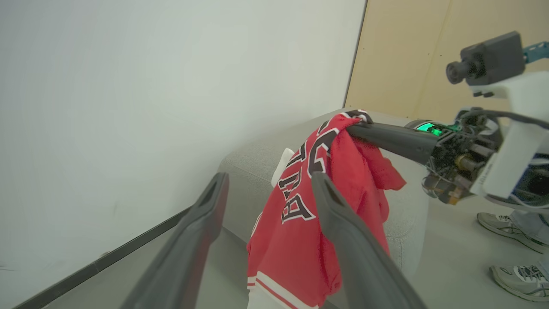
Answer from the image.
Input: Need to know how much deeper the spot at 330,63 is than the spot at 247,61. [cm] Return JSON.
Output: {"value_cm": 63.0}
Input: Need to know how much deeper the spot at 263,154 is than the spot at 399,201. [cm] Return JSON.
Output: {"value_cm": 14.4}
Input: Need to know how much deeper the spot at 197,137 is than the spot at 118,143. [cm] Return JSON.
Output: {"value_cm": 20.8}
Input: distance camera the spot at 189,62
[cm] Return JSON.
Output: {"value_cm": 64.5}
